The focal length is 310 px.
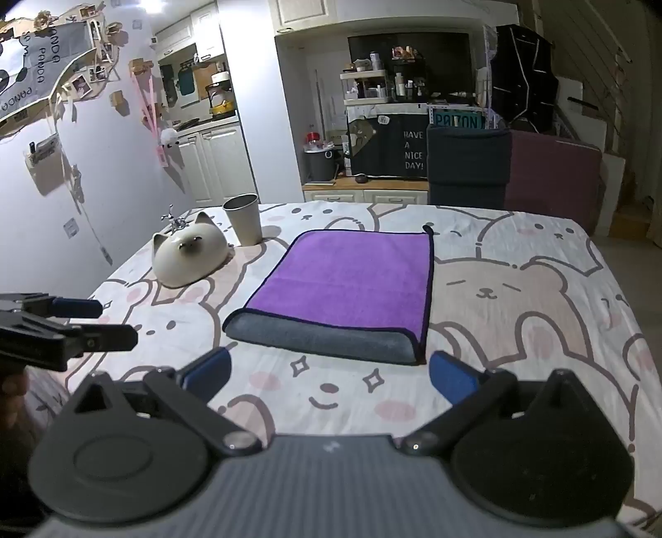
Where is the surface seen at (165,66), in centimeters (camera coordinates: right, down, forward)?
(-175.3, -229.1, 231.7)

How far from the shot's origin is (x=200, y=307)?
0.544 m

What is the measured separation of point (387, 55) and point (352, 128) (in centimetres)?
65.3

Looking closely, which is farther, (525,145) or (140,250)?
(525,145)

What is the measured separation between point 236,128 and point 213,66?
0.849 m

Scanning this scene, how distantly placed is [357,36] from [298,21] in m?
0.536

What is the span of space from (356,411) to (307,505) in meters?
0.331

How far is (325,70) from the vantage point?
2153mm

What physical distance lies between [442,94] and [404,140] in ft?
1.822

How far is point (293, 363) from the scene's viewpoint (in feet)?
1.374

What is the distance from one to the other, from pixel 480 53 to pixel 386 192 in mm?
1322

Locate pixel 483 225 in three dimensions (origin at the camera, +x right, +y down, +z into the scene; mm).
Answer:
(350, -129, 636)

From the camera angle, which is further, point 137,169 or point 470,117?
point 470,117

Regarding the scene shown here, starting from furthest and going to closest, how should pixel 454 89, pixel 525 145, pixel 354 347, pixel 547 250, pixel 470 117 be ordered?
pixel 454 89 > pixel 470 117 > pixel 525 145 > pixel 547 250 > pixel 354 347

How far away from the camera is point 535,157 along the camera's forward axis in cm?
149.9

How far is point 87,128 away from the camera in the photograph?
2.510 feet

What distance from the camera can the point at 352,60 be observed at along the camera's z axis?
78.98 inches

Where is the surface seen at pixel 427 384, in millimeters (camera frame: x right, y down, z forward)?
(122, 129, 359)

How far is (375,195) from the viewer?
227.6 centimetres

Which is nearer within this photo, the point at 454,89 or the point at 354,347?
the point at 354,347

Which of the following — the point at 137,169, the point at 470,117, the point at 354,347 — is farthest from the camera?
the point at 470,117

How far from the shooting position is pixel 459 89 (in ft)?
6.269

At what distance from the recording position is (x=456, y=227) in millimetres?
643
